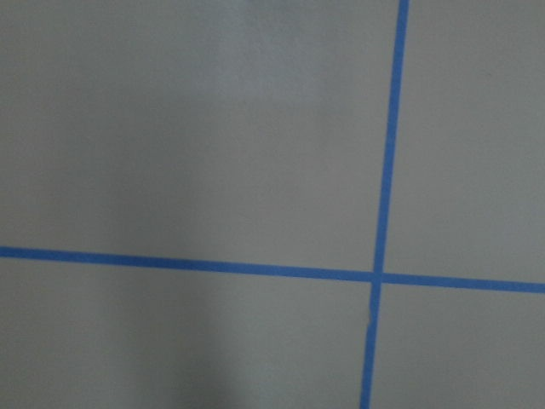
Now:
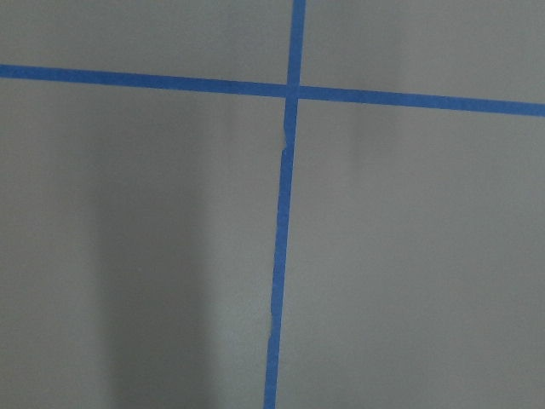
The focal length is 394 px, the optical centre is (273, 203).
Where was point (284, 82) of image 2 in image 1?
[370, 269]
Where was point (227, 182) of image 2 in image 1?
[321, 353]
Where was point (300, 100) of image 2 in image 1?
[383, 284]
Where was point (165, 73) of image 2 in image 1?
[273, 263]
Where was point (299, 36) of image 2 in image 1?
[383, 232]
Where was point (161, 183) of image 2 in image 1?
[265, 354]
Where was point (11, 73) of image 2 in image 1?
[142, 263]
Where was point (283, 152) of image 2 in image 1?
[369, 326]
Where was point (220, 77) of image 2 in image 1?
[318, 266]
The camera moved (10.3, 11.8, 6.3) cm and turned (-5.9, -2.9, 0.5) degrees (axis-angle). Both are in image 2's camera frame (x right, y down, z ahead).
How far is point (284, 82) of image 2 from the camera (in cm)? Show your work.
Same point in image 1: (370, 269)
Lens distortion: small
Without the rotation = (370, 269) rotated by (5.9, 2.9, -0.5) degrees = (391, 228)
Parallax in y = 228 - 82 = 146 px
Pixels from centre = 228 - 203 = 25 px
Depth = (focal length * move down - pixels from centre * move ahead) / parallax = (394 * 11.8 - 25 * 6.3) / 146 = (4649.2 - 157.5) / 146 = 4491.7 / 146 = 30.8 cm
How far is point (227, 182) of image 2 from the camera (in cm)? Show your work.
Same point in image 1: (321, 353)
Lens distortion: small
Without the rotation = (321, 353) rotated by (5.9, 2.9, -0.5) degrees = (341, 309)
Parallax in y = 309 - 182 = 127 px
Pixels from centre = 309 - 203 = 106 px
Depth = (focal length * move down - pixels from centre * move ahead) / parallax = (394 * 11.8 - 106 * 6.3) / 127 = (4649.2 - 667.8) / 127 = 3981.4 / 127 = 31.3 cm
